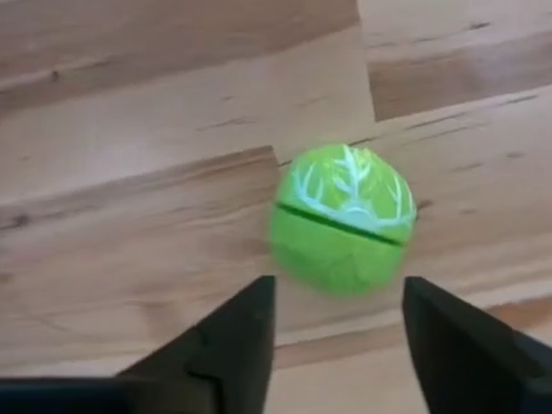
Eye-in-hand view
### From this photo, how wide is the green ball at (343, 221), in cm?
4.6

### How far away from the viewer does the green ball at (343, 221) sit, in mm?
129

